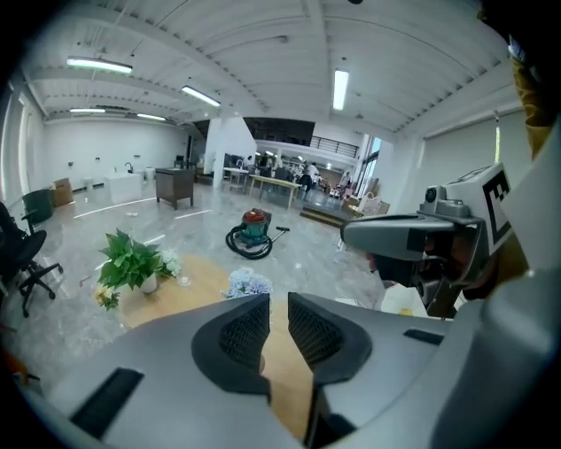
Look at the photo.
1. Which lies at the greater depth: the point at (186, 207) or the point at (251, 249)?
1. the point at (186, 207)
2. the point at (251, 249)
1.
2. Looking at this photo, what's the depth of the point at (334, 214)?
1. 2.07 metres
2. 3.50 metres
2.
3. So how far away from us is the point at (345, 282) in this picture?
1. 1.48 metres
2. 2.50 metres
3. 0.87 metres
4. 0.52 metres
1.
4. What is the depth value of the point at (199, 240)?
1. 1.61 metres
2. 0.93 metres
1.
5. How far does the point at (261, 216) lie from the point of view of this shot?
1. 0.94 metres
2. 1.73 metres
2.
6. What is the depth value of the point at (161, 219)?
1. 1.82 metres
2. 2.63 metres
1.
